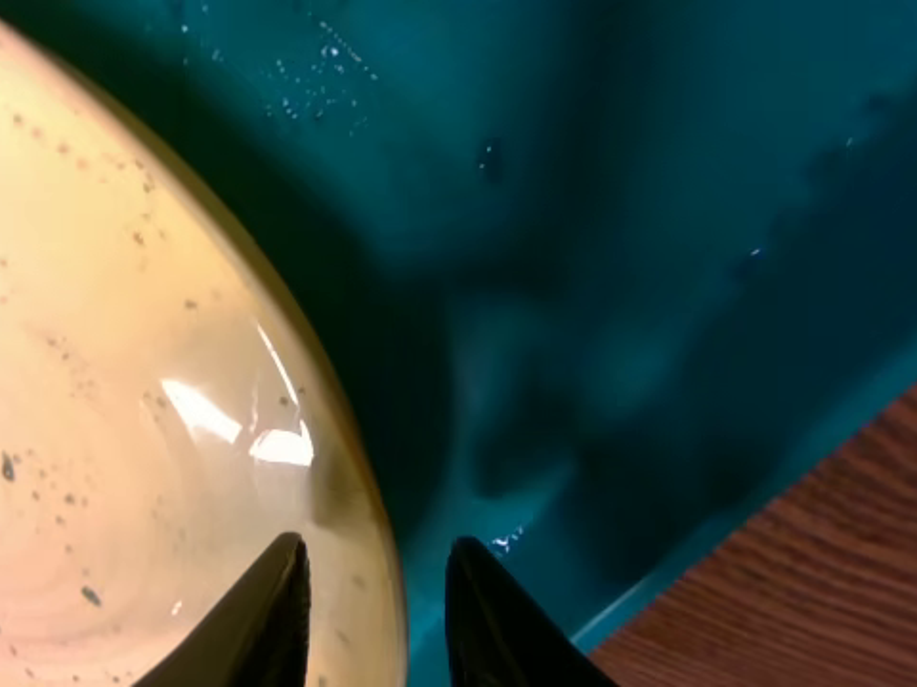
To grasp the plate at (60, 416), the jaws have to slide left.
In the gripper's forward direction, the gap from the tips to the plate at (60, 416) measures 0.5in.
